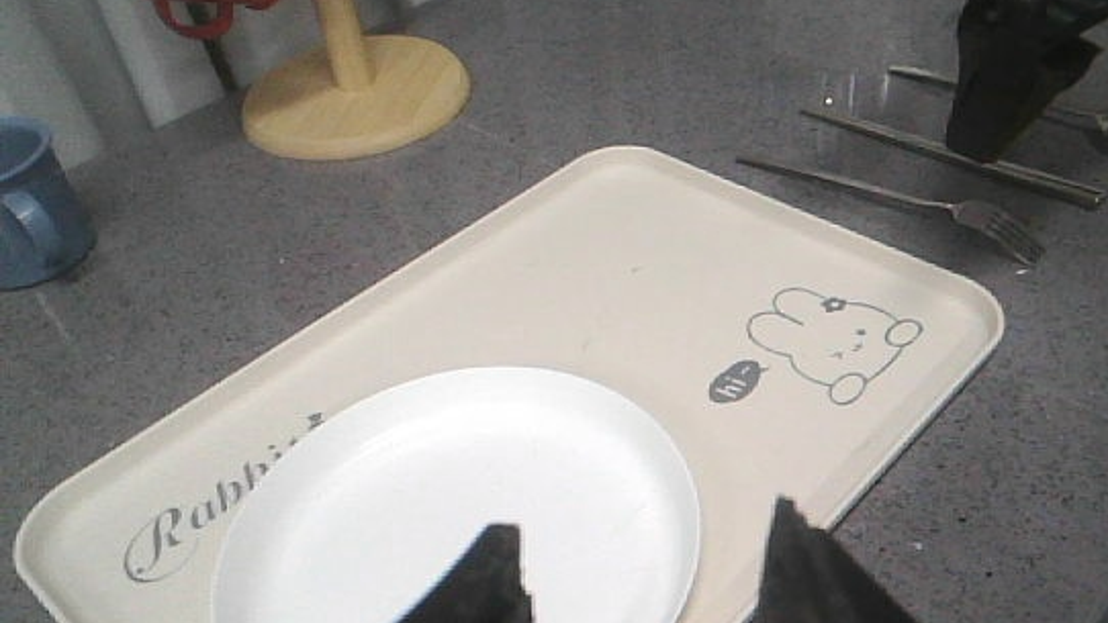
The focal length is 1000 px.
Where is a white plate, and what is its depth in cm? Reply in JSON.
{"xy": [375, 503], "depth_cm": 41.6}
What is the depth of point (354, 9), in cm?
64.1
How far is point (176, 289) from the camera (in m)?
0.543
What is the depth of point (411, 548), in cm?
39.9
